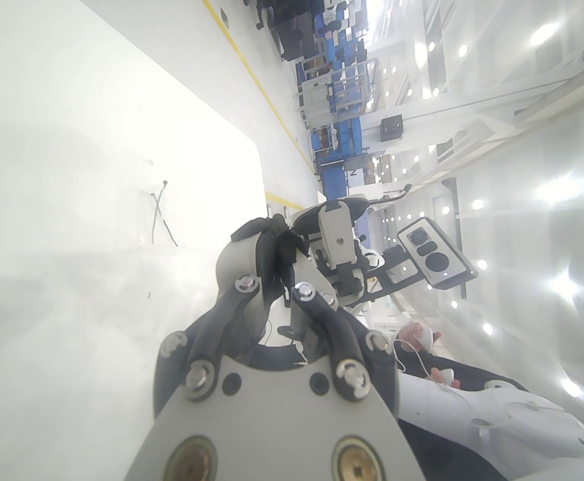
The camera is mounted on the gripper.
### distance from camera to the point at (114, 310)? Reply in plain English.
255 mm or so.

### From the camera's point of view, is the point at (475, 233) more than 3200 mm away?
yes

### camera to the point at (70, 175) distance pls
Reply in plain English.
I'd say 229 mm.

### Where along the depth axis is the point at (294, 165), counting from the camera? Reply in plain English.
4004 mm.

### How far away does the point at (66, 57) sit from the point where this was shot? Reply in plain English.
The camera is 239 mm from the point at (66, 57).

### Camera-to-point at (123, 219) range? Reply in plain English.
That's 278 mm.

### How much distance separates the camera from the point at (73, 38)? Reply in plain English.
I'd estimate 247 mm.

